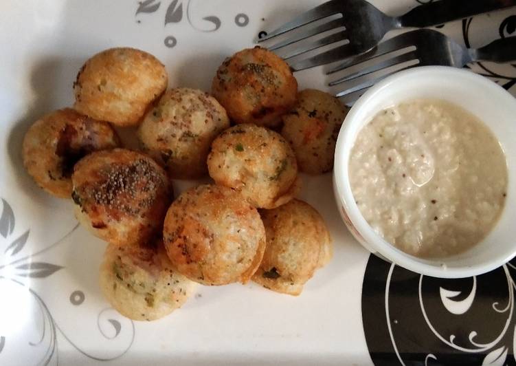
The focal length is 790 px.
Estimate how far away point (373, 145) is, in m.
0.308
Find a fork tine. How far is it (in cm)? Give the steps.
Location: (377, 67)
Edges: (328, 84), (416, 53)
Size in the image = √((416 − 328)² + (84 − 53)²) = 93 px
Real size ≈ 4.0 cm
Depth = focal length × real size / size in the image = 790 × 4.0 / 93 = 34.0 cm
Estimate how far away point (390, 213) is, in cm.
30.3
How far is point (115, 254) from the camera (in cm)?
31.2
